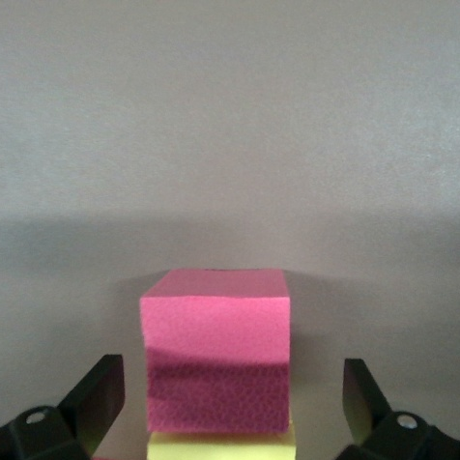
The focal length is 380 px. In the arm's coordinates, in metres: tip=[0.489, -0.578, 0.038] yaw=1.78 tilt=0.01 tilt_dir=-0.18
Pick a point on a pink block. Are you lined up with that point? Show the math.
Pink block: pixel (215, 326)
Where the gripper would land: (234, 377)
Gap right in the picture ~ -0.005 m
Gap up in the picture ~ 0.029 m
Picture right, in the arm's axes = (cos(yaw), sin(yaw)) = (cos(1.78), sin(1.78)) = (-0.208, 0.978)
Picture up, in the arm's axes = (-sin(yaw), cos(yaw)) = (-0.978, -0.208)
Move = gap right * picture right + gap up * picture up = -0.005 * (-0.208, 0.978) + 0.029 * (-0.978, -0.208) = (-0.027, -0.011) m
Goal = tip + move = (0.489, -0.578) + (-0.027, -0.011) = (0.462, -0.589) m
Distance to move = sqrt((-0.027)**2 + (-0.011)**2) = 0.029 m
Lined up (within 0.02 m)? 0.029 >= 0.02, so no
